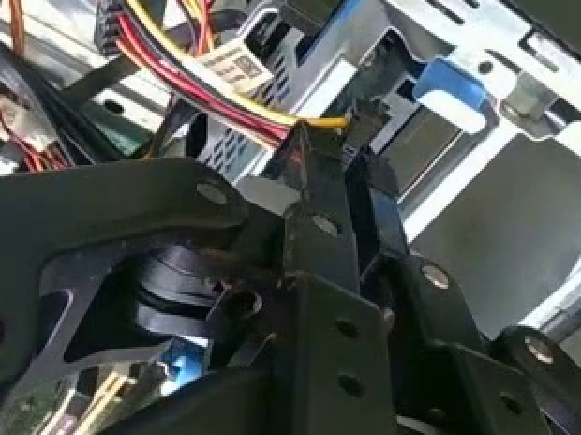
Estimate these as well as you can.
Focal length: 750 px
Is the gap between the camera and the spot at (29, 119) smaller than 10 centimetres?
No.

How far is the spot at (25, 212) from where the picture was taken?
The spot at (25, 212) is at a depth of 8.7 centimetres.

How far apart, point to point, are the spot at (518, 304) and the spot at (148, 81)?
The distance from the spot at (518, 304) to the spot at (148, 81) is 18.6 centimetres.

